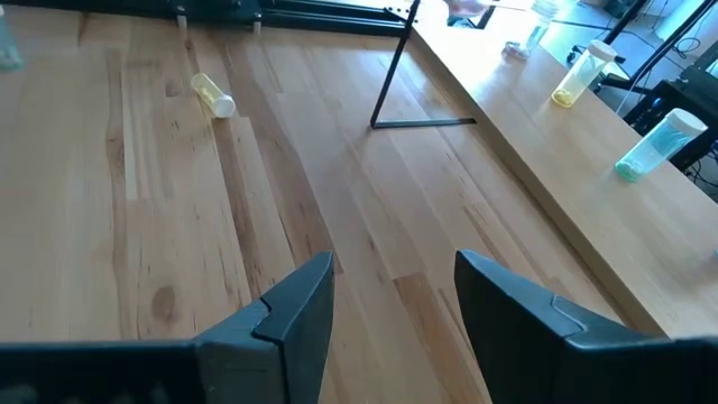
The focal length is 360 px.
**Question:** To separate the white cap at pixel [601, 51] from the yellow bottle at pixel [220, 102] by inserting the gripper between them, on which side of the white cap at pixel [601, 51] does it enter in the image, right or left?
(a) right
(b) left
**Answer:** (b) left

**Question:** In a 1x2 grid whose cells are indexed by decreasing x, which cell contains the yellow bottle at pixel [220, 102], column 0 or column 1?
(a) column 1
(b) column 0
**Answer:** (a) column 1

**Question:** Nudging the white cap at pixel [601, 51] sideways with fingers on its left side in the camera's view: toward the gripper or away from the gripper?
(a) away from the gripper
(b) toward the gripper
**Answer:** (a) away from the gripper

